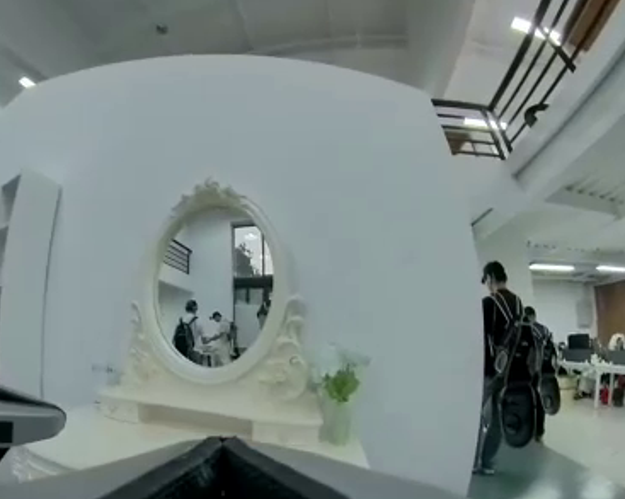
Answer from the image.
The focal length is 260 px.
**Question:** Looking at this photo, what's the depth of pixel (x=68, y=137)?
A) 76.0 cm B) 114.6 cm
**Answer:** B

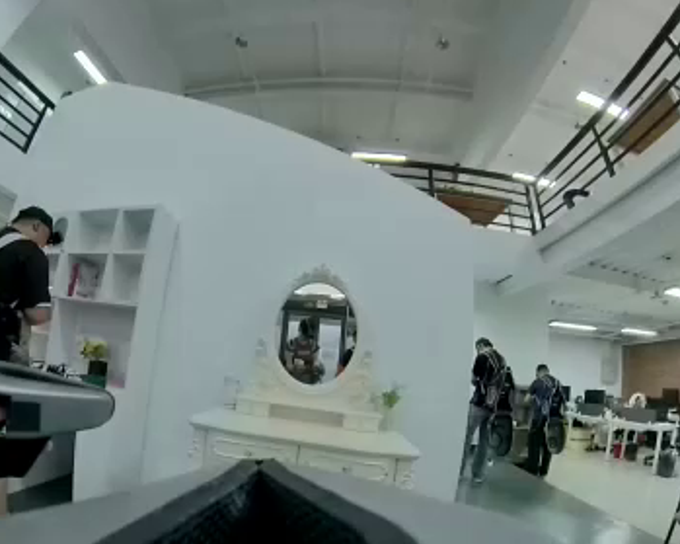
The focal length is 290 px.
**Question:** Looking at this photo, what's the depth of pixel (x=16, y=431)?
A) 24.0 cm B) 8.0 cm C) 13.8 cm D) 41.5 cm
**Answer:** B

